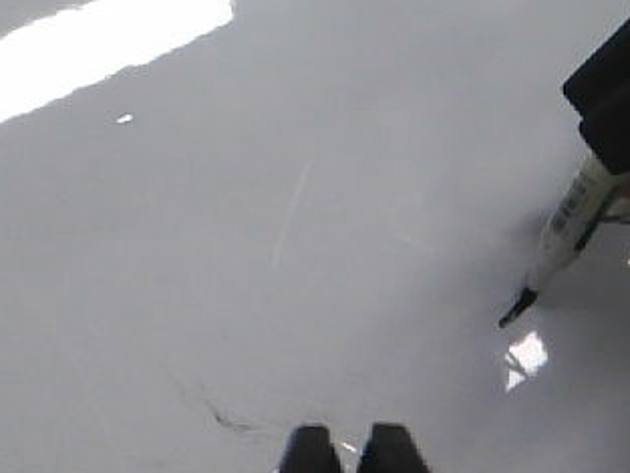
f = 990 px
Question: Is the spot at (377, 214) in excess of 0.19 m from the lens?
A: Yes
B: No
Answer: A

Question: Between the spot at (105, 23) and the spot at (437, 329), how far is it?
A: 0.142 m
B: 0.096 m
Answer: A

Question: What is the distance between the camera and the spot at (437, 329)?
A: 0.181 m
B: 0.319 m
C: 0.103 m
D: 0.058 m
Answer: B

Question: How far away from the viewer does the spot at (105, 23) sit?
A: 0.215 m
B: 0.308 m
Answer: B

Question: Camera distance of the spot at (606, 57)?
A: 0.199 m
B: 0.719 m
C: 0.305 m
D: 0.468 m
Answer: C

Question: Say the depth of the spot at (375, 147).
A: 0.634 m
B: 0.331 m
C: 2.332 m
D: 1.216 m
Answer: B

